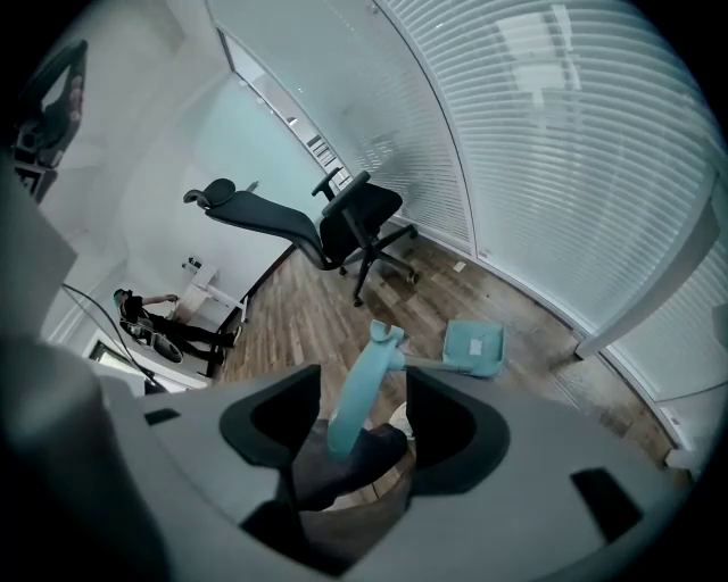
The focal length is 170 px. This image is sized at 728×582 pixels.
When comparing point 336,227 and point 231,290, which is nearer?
point 336,227

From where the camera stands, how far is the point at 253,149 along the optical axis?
137.5 cm

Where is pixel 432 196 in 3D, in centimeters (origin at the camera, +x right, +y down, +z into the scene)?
(33.2, -43.4, 75.3)

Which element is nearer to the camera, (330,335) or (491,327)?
(491,327)

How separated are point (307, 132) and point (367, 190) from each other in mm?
1760

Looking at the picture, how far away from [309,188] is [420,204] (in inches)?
61.36

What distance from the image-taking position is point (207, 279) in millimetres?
1636

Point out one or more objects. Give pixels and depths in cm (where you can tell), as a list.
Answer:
- brown wood-plank floor (297, 331): 126.8 cm
- teal plastic long-handled dustpan (472, 347): 60.4 cm
- white slatted window blinds (569, 149)

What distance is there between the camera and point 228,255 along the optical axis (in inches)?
72.70

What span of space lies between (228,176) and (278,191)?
1.991 ft

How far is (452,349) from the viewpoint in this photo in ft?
2.109

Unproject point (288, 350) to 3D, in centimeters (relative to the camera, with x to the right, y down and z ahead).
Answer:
(-58.7, 50.8, 120.5)

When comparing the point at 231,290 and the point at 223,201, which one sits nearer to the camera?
the point at 223,201

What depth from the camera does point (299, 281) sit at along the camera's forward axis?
1.677m

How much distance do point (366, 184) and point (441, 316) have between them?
0.873 metres

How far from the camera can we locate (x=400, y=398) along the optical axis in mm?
650

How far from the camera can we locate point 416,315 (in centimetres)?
83.4

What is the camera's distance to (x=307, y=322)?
1260mm
